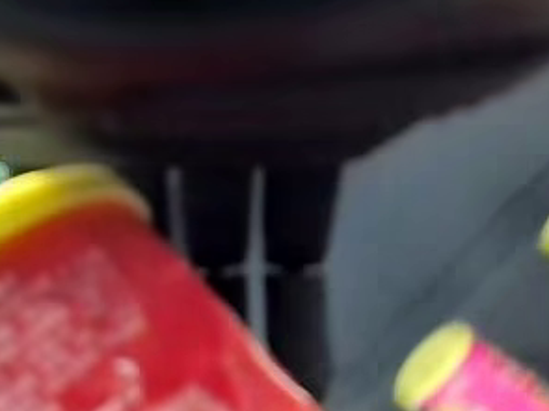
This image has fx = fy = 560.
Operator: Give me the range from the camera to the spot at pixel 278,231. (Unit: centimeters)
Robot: 12.0 cm.
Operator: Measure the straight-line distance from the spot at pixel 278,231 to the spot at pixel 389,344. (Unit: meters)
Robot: 0.477 m.
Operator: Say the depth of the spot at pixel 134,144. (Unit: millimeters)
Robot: 76 mm.
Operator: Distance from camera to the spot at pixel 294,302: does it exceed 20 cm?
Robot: No.
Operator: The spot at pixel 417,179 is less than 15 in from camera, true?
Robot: No.
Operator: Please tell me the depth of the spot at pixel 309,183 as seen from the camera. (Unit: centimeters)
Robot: 11.1 cm.
